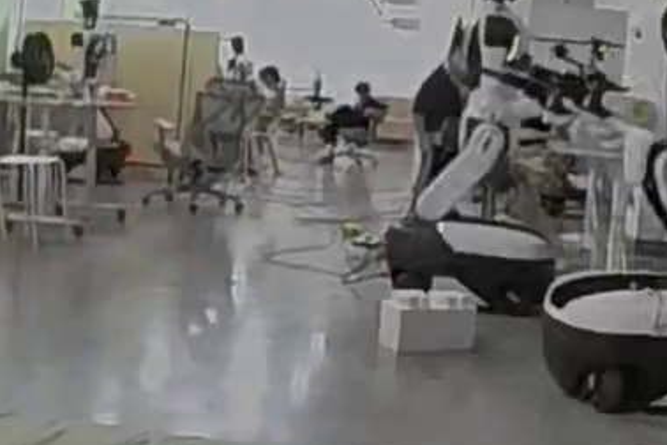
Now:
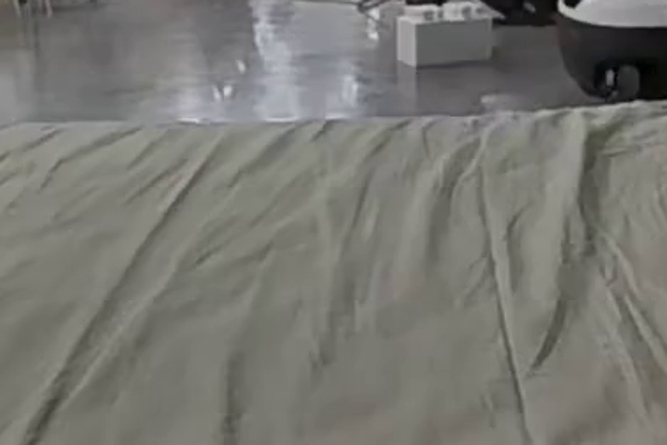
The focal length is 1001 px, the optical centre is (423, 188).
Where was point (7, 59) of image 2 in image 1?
out of view
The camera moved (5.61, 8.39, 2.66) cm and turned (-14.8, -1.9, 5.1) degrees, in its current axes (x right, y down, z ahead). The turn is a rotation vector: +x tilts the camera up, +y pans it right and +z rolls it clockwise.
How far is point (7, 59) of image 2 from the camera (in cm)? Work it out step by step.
In image 1: out of view, so can't triangulate
Estimated depth ≈ 412.4 cm
